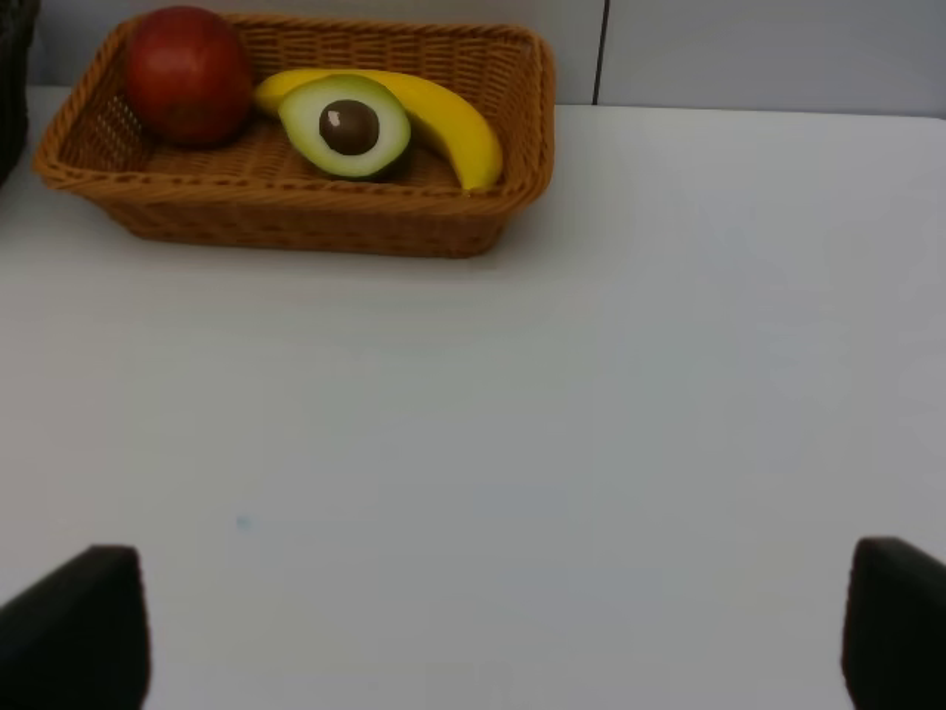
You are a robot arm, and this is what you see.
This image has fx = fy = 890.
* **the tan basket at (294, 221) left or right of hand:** left
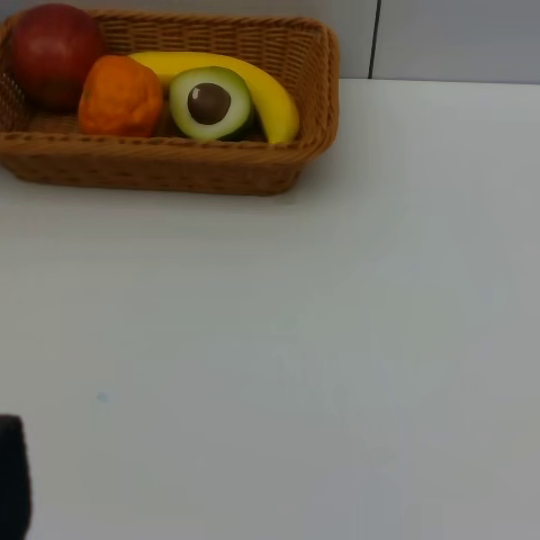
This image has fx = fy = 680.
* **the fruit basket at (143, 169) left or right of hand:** left
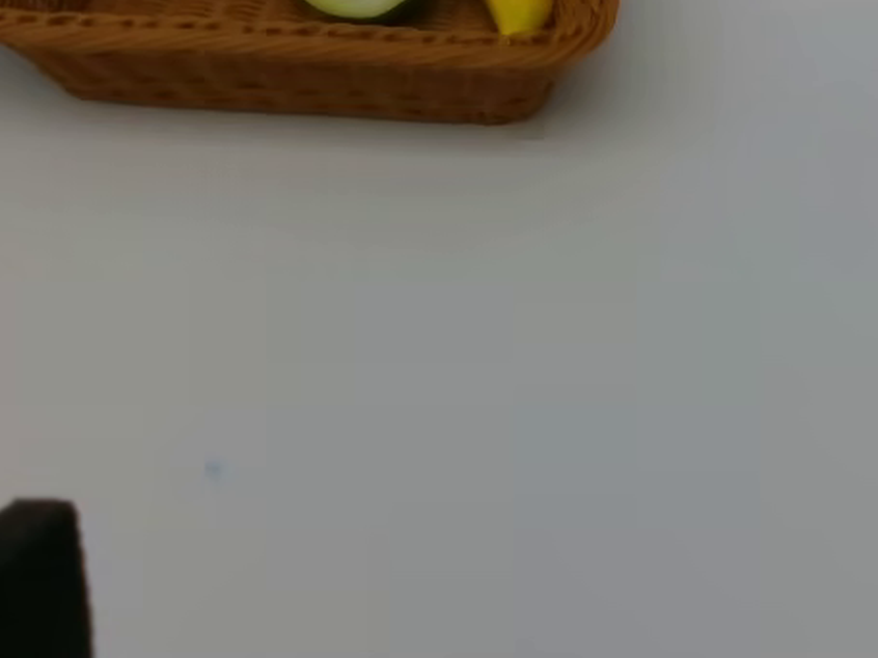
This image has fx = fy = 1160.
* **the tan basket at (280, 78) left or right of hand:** left
